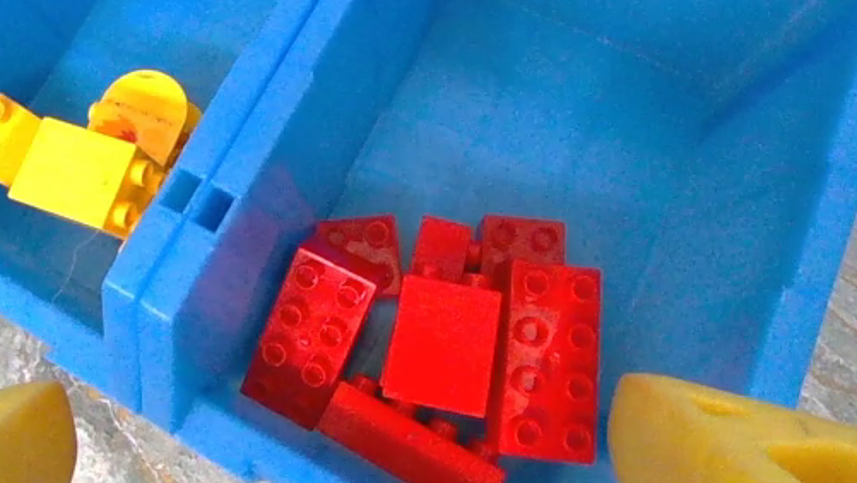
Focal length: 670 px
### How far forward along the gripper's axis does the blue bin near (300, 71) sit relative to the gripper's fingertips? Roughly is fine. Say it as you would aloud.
Eleven centimetres.

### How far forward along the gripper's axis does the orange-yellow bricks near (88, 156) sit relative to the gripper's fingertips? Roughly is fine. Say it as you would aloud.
Fifteen centimetres.

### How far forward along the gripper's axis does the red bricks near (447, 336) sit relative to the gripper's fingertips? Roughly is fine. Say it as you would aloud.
Nine centimetres.

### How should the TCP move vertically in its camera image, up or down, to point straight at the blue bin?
Up.

